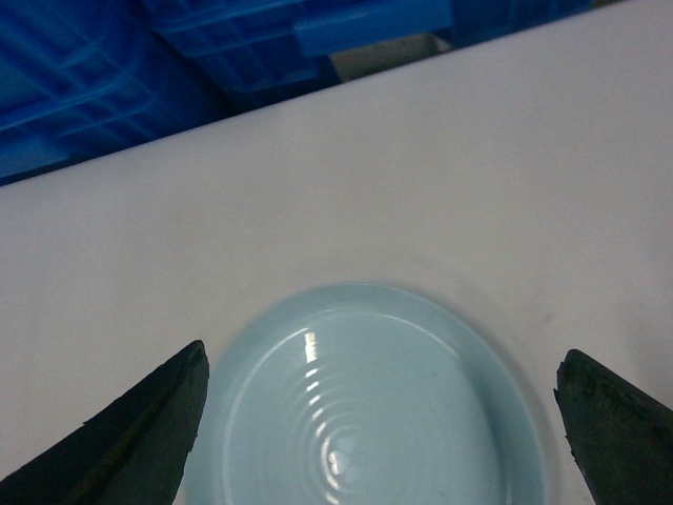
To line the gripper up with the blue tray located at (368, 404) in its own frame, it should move 0.3 centimetres right and 11.4 centimetres down.
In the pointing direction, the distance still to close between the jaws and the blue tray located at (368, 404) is 8.6 centimetres.
